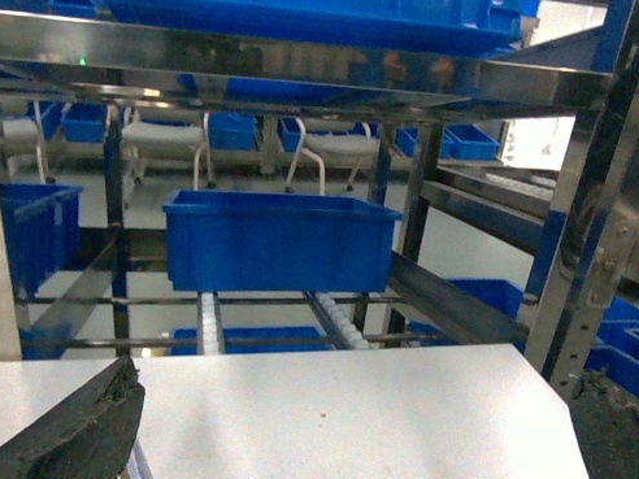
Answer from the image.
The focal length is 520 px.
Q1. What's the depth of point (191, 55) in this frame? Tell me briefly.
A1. Estimated at 465mm.

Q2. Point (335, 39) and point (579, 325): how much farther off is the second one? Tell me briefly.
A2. Approximately 214mm.

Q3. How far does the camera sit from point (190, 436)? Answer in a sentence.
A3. The depth is 483mm.

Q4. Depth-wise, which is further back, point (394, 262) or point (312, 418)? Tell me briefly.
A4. Looks like point (394, 262).

